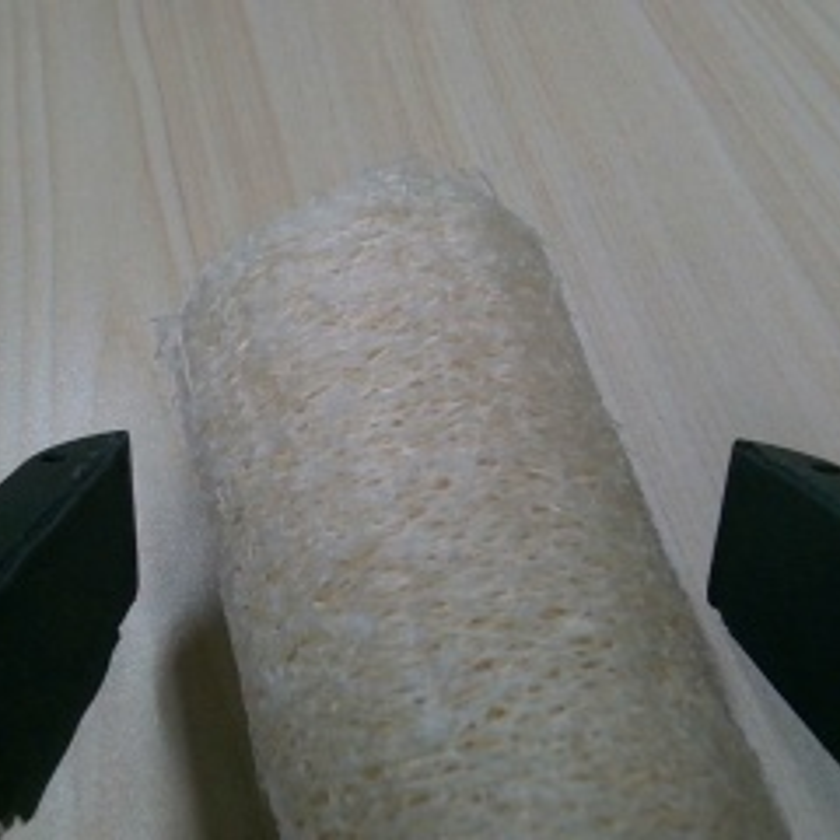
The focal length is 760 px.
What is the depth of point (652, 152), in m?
0.145
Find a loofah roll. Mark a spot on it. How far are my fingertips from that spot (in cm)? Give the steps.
Where the fingertips would meet: at (408, 478), depth ≈ 11.2 cm
Loofah roll: at (481, 694), depth ≈ 6.1 cm
Ahead = object depth - fingertip depth = 6.1 - 11.2 = -5.1 cm
Right of the fingertips ≈ 0.2 cm
Down from the fingertips ≈ 1.4 cm
Distance = √(ahead² + right² + down²) = √((-5.1)² + 0.2² + 1.4²) = 5.3 cm
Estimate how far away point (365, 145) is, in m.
0.149
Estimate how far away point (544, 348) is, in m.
0.078
